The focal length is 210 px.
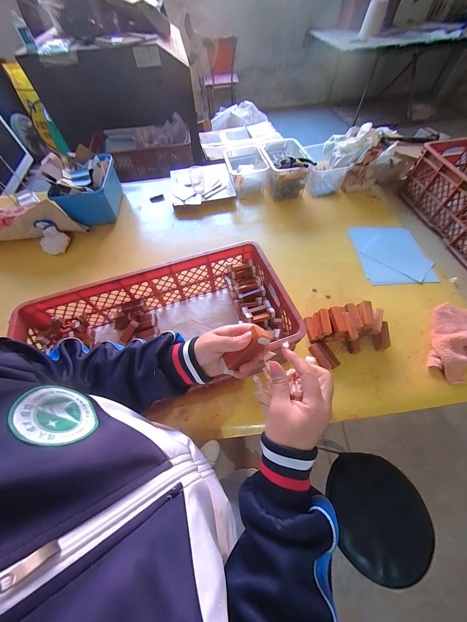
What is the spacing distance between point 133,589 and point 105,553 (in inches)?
1.11

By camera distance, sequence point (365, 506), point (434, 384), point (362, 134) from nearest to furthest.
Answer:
point (434, 384), point (365, 506), point (362, 134)

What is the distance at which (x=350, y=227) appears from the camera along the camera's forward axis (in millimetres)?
859

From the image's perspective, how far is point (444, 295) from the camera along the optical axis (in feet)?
2.22

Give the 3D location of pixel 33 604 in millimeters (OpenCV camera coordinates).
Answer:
(-107, 156, 111)

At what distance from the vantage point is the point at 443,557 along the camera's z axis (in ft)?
2.79

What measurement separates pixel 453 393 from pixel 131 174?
180.3 centimetres

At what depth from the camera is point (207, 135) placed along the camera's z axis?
5.381ft

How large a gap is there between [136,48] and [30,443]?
6.013ft

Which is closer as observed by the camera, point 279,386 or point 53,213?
point 279,386

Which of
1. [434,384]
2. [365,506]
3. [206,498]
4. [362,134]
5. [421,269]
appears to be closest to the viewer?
[206,498]

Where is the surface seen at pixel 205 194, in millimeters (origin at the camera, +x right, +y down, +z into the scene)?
(-123, -517, 919)

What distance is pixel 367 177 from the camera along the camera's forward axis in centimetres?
92.6

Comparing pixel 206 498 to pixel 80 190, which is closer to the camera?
pixel 206 498

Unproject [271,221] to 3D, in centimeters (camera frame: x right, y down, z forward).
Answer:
(17.4, -40.3, 93.5)

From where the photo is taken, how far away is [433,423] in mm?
1066

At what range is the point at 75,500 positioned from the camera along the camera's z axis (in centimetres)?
15.0

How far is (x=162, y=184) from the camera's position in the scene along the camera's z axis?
1.05m

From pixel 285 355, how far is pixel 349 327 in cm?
39.2

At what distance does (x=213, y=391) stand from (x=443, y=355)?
0.63m

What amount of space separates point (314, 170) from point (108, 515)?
3.929 ft

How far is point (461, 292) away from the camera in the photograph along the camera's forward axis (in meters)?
0.70
